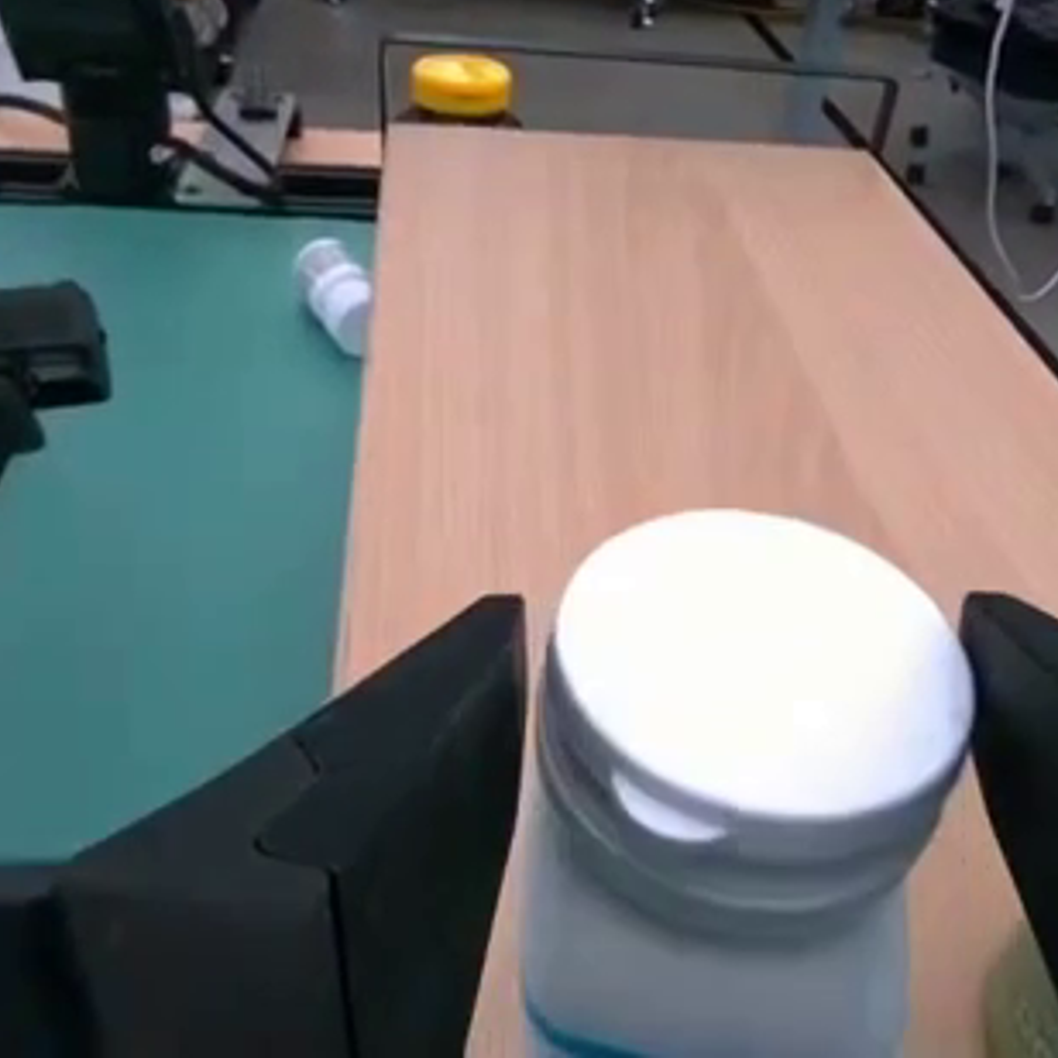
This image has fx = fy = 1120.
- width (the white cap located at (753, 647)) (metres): 0.036
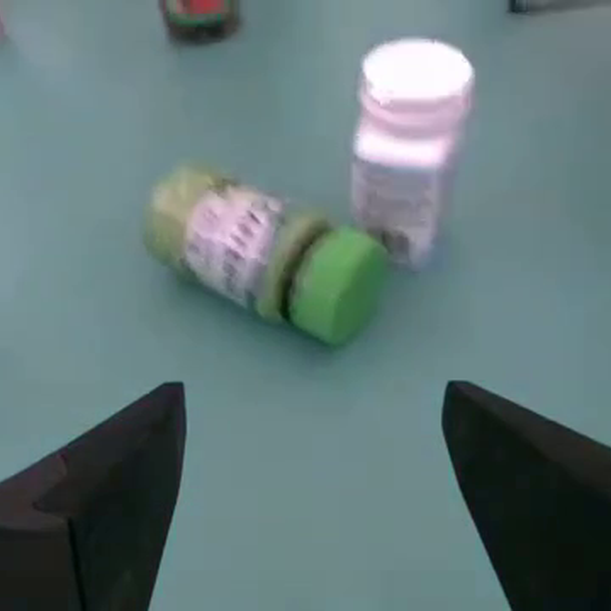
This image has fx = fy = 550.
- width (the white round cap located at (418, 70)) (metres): 0.040
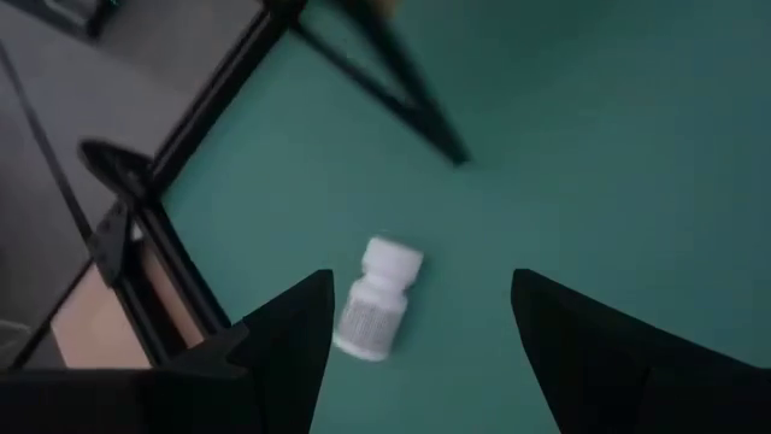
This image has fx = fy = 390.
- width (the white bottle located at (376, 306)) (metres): 0.033
